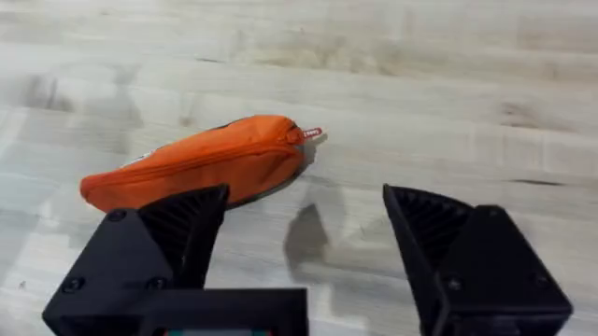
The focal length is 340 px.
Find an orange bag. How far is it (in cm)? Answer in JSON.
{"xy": [244, 154], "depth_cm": 32.8}
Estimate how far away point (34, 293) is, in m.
0.41
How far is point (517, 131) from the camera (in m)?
0.37
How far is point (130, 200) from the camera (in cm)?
34.2
